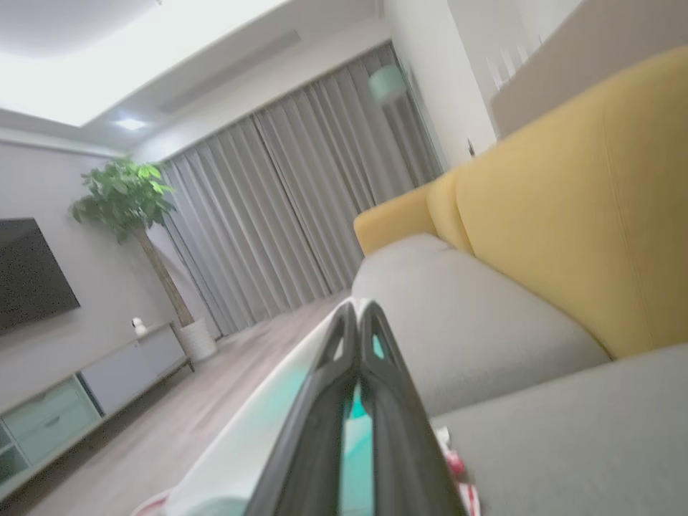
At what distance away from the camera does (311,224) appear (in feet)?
12.31

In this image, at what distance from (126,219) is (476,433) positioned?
11.235 feet

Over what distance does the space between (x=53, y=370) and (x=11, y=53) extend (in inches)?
81.45

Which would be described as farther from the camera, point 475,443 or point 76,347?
point 76,347

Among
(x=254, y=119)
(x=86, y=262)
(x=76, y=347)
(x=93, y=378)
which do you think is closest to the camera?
(x=93, y=378)

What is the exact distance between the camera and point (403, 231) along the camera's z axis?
9.117 feet

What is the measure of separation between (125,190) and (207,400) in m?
1.93

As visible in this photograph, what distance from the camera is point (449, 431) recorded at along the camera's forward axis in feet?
1.26

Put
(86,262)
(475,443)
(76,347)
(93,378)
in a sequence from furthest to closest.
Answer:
(86,262) → (76,347) → (93,378) → (475,443)

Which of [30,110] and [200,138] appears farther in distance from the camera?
[200,138]

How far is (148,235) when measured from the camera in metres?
3.58

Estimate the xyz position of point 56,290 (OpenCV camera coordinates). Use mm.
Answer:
(-1948, 221, 2406)

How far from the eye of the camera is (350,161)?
11.907 ft

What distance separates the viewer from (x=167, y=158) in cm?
376.9

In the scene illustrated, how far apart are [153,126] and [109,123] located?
471 mm

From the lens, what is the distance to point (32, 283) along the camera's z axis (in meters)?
2.27

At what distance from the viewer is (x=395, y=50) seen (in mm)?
3406

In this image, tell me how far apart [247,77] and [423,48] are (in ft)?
6.28

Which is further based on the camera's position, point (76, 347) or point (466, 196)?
point (76, 347)

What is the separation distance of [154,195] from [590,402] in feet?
11.49

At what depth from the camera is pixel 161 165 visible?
381.0 cm

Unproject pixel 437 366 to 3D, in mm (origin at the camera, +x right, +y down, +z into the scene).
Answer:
(160, 186, 589)

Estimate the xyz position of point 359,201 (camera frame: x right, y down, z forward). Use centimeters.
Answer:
(15.8, -57.0, 367.0)
